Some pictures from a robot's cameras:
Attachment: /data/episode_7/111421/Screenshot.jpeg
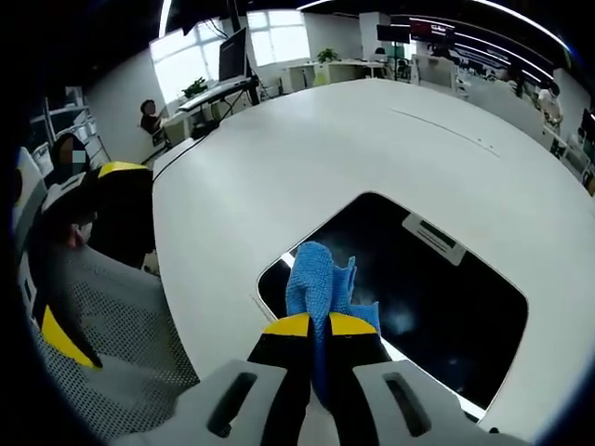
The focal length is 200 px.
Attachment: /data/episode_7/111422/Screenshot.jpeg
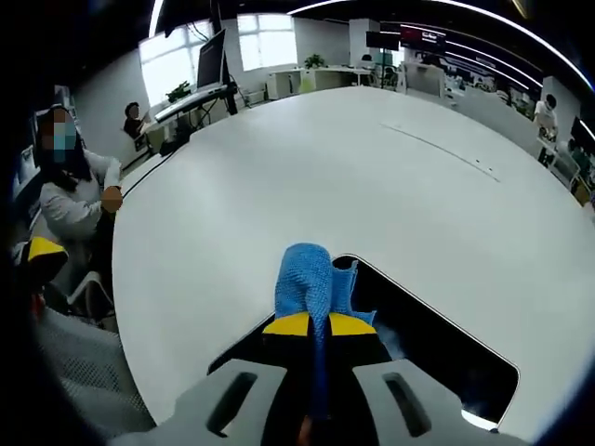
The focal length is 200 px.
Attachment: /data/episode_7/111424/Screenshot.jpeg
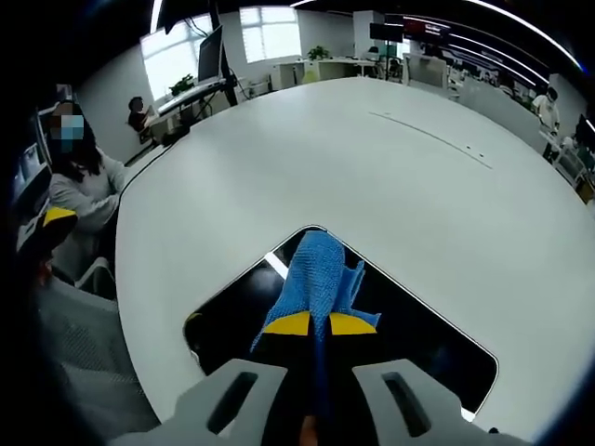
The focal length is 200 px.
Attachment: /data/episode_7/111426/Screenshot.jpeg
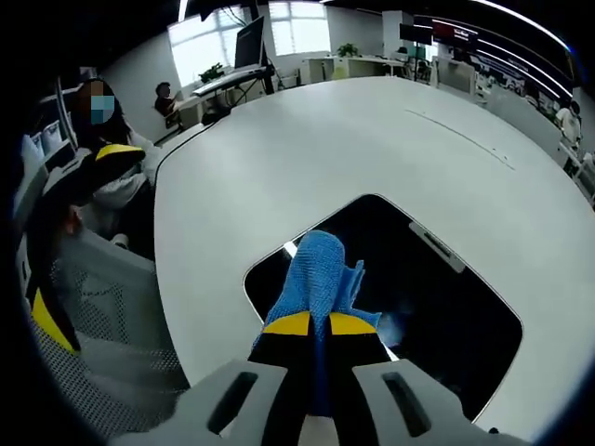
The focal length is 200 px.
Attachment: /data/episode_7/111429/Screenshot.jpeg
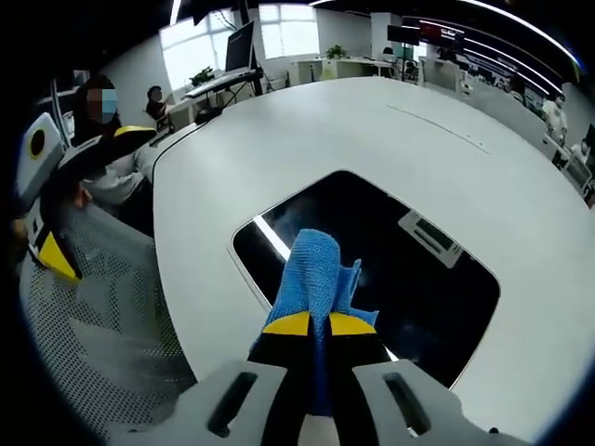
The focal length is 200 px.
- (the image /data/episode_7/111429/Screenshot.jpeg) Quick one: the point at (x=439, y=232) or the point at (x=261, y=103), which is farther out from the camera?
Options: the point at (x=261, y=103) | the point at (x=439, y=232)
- the point at (x=261, y=103)
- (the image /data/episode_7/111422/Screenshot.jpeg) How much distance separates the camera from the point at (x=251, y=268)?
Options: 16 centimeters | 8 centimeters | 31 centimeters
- 16 centimeters
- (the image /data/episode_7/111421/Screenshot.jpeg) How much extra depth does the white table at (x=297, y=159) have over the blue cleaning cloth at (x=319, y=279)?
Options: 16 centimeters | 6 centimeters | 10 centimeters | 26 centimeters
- 16 centimeters
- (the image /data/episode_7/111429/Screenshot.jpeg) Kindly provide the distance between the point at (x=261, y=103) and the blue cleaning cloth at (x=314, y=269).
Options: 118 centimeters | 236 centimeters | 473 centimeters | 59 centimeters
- 59 centimeters
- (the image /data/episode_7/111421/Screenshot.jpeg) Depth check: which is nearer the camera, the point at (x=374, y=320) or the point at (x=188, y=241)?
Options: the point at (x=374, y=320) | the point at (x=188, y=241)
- the point at (x=374, y=320)
